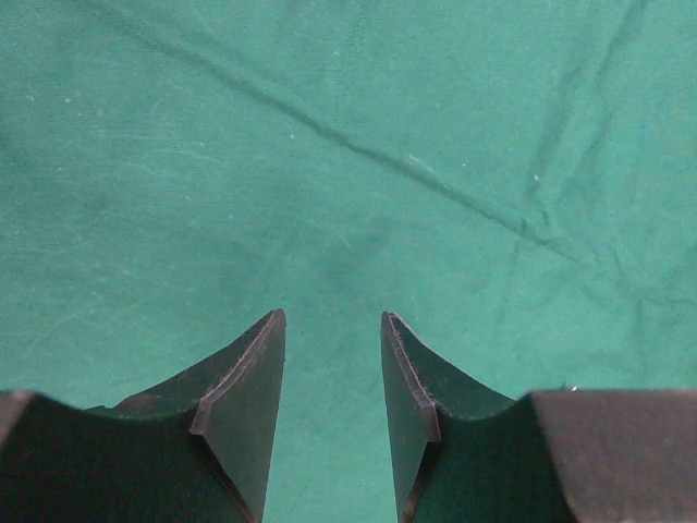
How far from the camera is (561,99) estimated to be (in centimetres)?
24.4

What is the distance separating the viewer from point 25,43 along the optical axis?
0.19 m

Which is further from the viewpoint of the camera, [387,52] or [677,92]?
[677,92]

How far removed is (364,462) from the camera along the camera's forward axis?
0.27m

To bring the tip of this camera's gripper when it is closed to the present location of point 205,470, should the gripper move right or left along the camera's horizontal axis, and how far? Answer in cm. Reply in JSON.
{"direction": "left", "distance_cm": 1.7}

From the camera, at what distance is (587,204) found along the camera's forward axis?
0.26 meters

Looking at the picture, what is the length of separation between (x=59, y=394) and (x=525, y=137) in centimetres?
29.3

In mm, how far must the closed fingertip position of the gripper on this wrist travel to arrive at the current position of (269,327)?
29

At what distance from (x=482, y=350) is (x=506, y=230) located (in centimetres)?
7.6

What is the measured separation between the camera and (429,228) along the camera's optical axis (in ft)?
0.80

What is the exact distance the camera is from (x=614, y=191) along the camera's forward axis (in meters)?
0.26

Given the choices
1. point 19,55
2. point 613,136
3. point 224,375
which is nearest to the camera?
point 224,375

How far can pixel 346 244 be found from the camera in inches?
9.35

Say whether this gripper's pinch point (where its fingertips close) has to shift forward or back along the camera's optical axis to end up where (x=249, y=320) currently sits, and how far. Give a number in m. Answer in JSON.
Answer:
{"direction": "forward", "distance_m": 0.087}

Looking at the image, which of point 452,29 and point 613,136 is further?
point 613,136

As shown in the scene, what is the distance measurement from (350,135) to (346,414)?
0.532 ft

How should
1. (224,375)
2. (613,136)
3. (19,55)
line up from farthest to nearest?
(613,136), (19,55), (224,375)

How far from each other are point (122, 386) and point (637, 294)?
321mm

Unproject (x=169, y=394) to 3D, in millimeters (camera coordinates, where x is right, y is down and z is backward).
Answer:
(-34, 23, -78)

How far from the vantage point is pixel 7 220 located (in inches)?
8.06

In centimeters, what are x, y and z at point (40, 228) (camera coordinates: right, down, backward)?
(-15.3, -1.9, -20.8)

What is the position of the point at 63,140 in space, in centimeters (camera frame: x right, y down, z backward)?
(-13.8, -6.1, -20.2)

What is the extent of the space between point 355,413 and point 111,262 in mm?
161

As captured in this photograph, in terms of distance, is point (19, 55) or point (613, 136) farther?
point (613, 136)

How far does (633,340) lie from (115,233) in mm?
325

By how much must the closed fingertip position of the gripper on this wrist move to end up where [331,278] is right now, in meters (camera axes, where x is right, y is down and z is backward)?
(-0.005, -0.012, -0.090)

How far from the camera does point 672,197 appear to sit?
10.62 inches
